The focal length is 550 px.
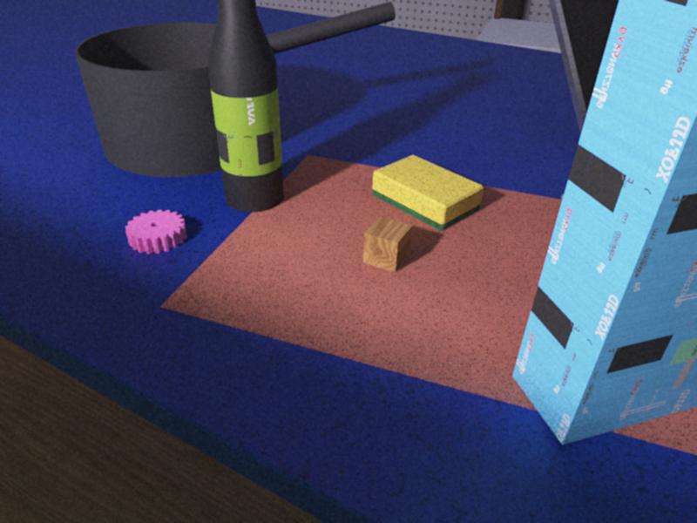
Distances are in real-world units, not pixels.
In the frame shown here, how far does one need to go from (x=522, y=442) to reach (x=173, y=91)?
448 millimetres

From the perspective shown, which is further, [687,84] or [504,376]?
[504,376]

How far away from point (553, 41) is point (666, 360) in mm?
2057

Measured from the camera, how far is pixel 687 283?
0.900 ft

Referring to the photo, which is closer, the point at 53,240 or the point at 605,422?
the point at 605,422

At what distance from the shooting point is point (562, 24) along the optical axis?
63.9 cm

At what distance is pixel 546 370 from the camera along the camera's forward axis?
1.102 feet

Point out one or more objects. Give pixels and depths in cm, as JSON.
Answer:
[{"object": "gear", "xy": [156, 231], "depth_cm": 48.8}, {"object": "cube", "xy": [387, 244], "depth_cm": 45.8}, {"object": "pot", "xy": [175, 102], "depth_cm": 55.4}, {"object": "sponge", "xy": [427, 192], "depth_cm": 52.8}]

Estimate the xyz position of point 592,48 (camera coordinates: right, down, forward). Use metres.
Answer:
(0.293, -0.255, 0.659)

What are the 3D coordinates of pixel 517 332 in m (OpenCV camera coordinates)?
(0.126, 0.053, 0.413)

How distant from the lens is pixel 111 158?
2.027 ft

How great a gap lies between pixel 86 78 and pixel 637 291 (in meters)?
0.549

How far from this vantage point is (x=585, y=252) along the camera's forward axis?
28.5 cm

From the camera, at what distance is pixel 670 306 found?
281mm

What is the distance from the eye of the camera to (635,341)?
290mm

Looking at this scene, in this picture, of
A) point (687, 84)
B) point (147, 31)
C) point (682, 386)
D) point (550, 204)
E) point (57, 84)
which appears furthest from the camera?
point (57, 84)

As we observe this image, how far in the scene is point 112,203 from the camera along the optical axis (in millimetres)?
554

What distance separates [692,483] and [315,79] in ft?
2.437
